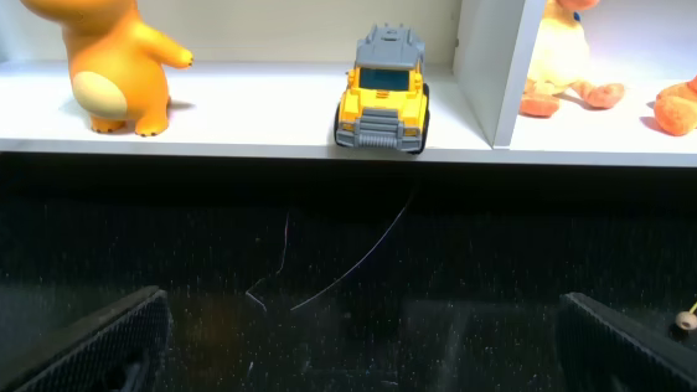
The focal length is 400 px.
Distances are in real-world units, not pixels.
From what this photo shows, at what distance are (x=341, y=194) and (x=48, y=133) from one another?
257mm

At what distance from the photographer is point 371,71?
25.5cm

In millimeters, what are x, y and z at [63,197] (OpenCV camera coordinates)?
(-288, 2, 396)

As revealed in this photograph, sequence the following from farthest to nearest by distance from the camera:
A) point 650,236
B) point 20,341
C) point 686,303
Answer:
point 650,236 → point 686,303 → point 20,341

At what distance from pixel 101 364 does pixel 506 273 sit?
0.991ft

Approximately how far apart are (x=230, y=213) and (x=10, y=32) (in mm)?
361

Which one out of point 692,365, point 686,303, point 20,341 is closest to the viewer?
point 692,365

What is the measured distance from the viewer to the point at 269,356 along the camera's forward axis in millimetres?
255

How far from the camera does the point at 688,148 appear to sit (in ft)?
0.987

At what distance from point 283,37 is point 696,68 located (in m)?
0.439

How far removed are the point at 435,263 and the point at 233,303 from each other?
0.527 feet

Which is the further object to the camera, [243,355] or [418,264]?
[418,264]

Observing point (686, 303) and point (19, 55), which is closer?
point (686, 303)

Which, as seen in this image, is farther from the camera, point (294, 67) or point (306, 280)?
point (294, 67)

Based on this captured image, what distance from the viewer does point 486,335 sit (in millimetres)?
271

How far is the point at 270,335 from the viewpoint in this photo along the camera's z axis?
0.882 feet

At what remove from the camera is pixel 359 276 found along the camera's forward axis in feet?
1.038

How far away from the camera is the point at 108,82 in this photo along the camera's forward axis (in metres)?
0.273

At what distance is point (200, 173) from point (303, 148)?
0.190 metres

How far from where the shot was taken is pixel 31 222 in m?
0.364

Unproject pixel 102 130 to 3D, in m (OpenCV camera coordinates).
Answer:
(-0.193, -0.051, 0.308)

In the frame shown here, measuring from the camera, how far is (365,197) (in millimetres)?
404

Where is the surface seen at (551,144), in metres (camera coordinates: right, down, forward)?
(0.151, -0.038, 0.302)
